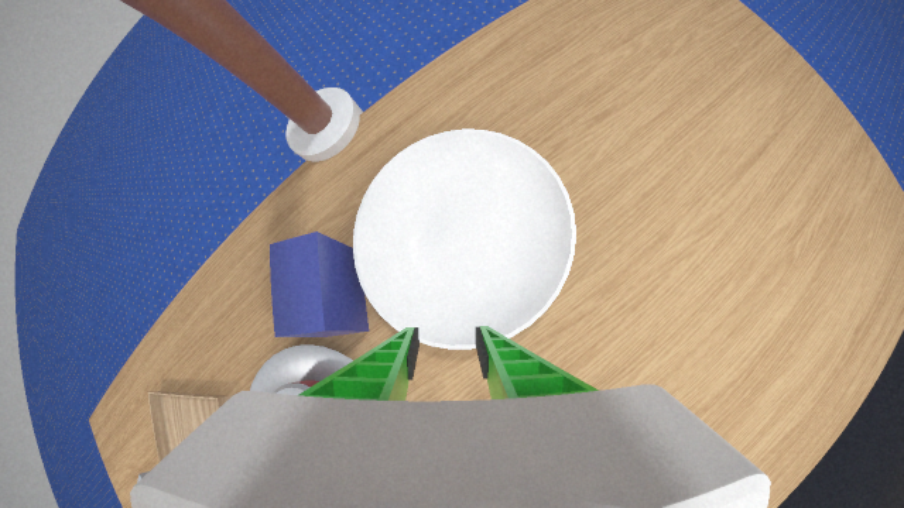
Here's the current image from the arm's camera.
Prompt: Which direction, up or down in its own view, must the hand go to point right at the bowl at pixel (464, 237)? Answer in a sentence.
Response: To face the bowl at pixel (464, 237) head-on, the arm should shift in its camera frame up.

Prompt: how much to nudge the hand left or right for the bowl at pixel (464, 237)
Answer in a sentence.
Response: The arm's lateral step to align the jaws with the bowl at pixel (464, 237) is 1.6 centimetres to the right.

Prompt: Tell me the sideways offset of the block at pixel (315, 288) relative to the end effector. Answer in a sentence.
Response: The left/right gap between the gripper fingers and the block at pixel (315, 288) measures 10.0 centimetres to the left.

Prompt: Give the straight-line distance between the spot at pixel (325, 213) and the tool tip. Answer in a sentence.
Response: The separation between the fingertips and the spot at pixel (325, 213) measures 25.9 centimetres.

Prompt: Relative to the hand, does the spot at pixel (335, 260) fall on the left or right? Answer in a sentence.
Response: The lateral correction needed for the spot at pixel (335, 260) is to the left.

Prompt: need to line up on the spot at pixel (438, 199), how much each way
Answer in a sentence.
Response: You point straight at the spot at pixel (438, 199) after moving 0.7 centimetres to the left and 6.9 centimetres up.

Prompt: Compute the distance along the gripper's forward axis from the finger tips to the bowl at pixel (464, 237). Answer in a sentence.
Response: In the gripper's forward direction, the gap from the tips to the bowl at pixel (464, 237) measures 17.1 centimetres.

